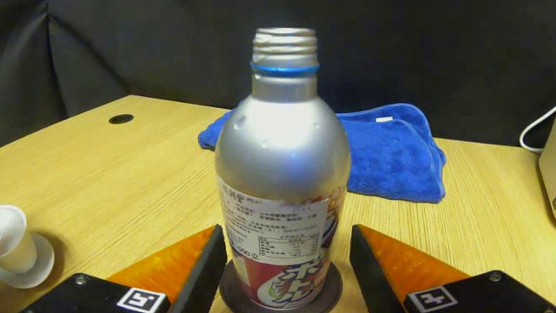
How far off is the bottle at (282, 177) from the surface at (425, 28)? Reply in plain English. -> Around 0.356 metres.
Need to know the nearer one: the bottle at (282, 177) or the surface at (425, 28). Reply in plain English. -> Looks like the bottle at (282, 177).
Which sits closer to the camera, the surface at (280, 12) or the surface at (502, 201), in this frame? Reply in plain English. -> The nearer one is the surface at (502, 201).
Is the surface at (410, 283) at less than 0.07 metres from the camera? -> No
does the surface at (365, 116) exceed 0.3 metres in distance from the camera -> Yes
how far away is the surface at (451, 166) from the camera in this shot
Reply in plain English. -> The surface at (451, 166) sits about 0.353 metres away.
